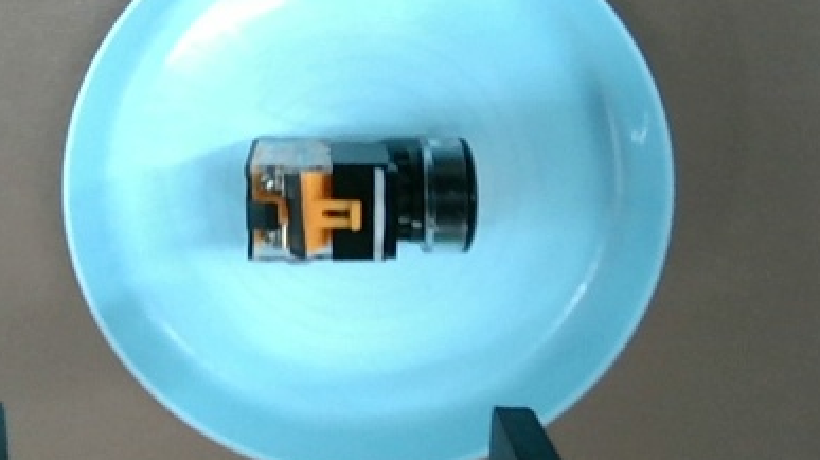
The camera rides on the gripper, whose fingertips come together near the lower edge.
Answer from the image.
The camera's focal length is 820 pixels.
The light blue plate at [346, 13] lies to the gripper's right.
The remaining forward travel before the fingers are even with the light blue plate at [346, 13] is 9.6 centimetres.
